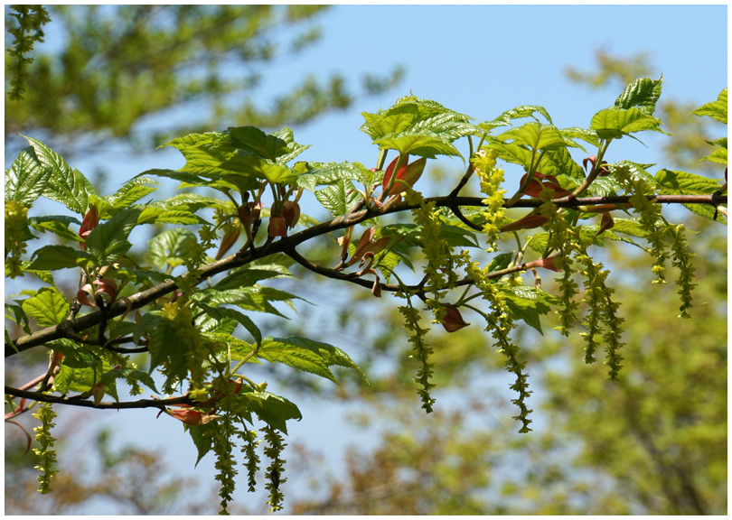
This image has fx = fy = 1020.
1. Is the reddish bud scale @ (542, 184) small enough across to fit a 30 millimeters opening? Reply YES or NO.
YES
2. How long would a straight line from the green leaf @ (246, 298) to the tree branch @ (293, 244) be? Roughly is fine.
roughly 49 millimeters
